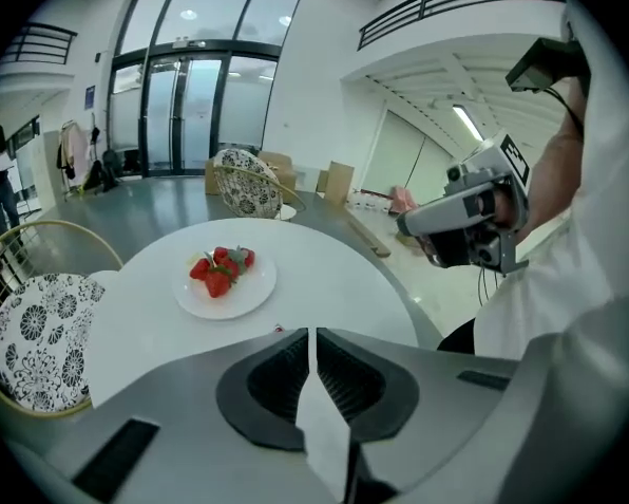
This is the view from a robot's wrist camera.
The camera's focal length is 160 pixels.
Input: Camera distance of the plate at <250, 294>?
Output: Around 201 mm
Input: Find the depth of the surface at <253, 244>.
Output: Around 300 mm
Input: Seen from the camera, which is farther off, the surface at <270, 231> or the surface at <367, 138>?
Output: The surface at <367, 138>
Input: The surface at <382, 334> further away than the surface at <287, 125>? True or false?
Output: False
